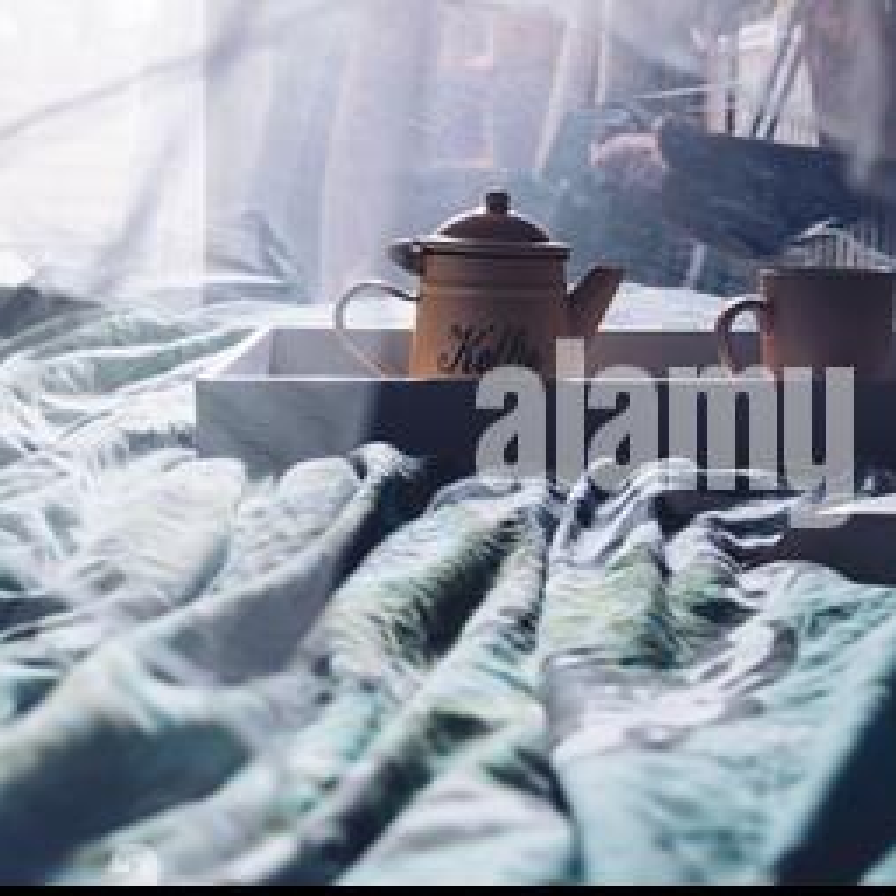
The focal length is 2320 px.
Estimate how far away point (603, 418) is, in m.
1.221
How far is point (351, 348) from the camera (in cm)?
136.4
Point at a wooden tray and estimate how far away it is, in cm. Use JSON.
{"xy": [449, 421], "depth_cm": 121.9}
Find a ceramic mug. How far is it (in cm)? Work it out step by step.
Position in the image: (817, 320)
Edge pixels: (715, 327), (894, 316)
Size in pixels = √((894 - 715)² + (327 - 316)²) = 179 px
Actual size ≈ 9.9 cm
Depth = focal length × actual size / size in pixels = 2320 × 9.9 / 179 = 128.3 cm
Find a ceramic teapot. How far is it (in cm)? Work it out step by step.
Position in the image: (488, 295)
Edge pixels: (337, 313), (621, 281)
Size in pixels = √((621 - 337)² + (313 - 281)²) = 286 px
Actual size ≈ 15.1 cm
Depth = focal length × actual size / size in pixels = 2320 × 15.1 / 286 = 122.5 cm
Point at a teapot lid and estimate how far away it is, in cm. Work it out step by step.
Position in the image: (495, 232)
Edge pixels: (421, 239), (568, 246)
Size in pixels = √((568 - 421)² + (246 - 239)²) = 147 px
Actual size ≈ 7.8 cm
Depth = focal length × actual size / size in pixels = 2320 × 7.8 / 147 = 123.1 cm
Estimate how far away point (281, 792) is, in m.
0.809
